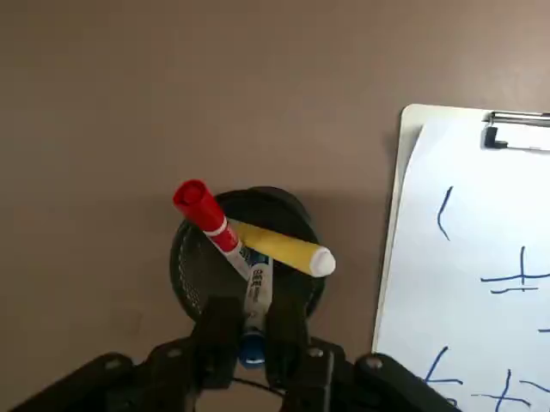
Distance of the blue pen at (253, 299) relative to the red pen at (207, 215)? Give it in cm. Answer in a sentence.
It comes to 4.8cm.
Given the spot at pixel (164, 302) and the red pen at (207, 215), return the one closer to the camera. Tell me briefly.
Looks like the red pen at (207, 215).
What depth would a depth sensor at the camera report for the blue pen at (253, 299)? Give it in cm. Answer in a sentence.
I'd estimate 14.9cm.
